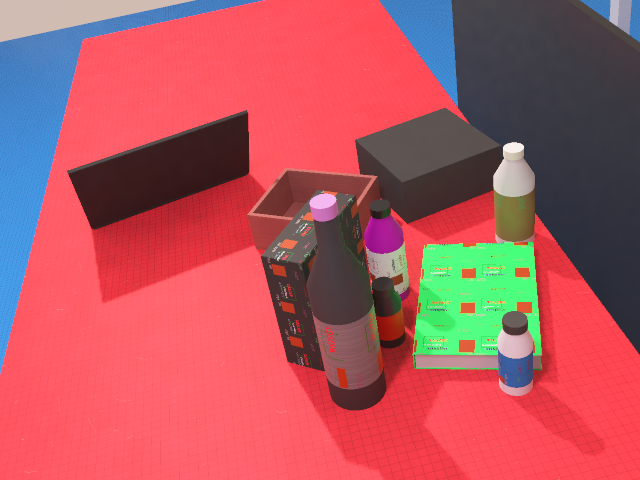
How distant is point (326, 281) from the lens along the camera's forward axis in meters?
0.895

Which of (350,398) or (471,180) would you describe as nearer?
(350,398)

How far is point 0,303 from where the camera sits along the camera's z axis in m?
2.840

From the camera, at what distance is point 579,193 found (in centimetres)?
181.3

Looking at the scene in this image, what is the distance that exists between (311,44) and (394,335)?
1.169 m

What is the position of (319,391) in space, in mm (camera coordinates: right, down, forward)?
(-1, 203, 1043)

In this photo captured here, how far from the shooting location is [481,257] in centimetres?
117.4

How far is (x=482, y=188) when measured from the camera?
53.08 inches

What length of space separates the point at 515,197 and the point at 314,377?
0.403 m

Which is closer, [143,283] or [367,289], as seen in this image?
[367,289]

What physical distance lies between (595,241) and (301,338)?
0.993 meters

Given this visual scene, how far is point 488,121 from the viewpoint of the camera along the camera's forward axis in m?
2.401

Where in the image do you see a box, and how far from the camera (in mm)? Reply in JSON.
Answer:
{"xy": [429, 163], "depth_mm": 1306}

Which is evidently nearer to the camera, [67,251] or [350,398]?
[350,398]

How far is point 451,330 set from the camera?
105.8 centimetres

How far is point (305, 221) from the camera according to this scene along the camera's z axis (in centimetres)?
103.4

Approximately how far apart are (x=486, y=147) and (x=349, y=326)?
535mm

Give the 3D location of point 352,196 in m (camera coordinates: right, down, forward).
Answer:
(0.044, -0.060, 1.065)
